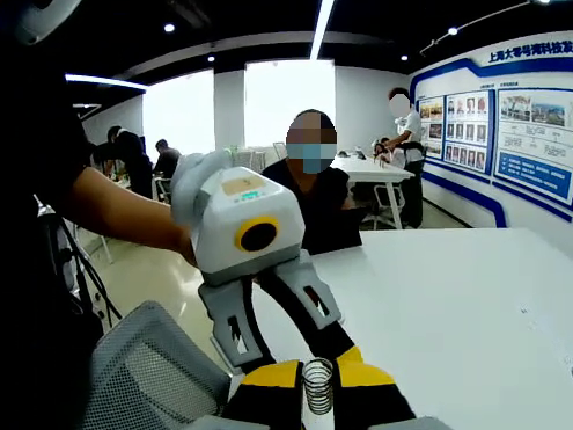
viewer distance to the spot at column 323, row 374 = 0.1 metres
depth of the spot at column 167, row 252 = 2.6 metres
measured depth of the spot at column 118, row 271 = 2.2 metres
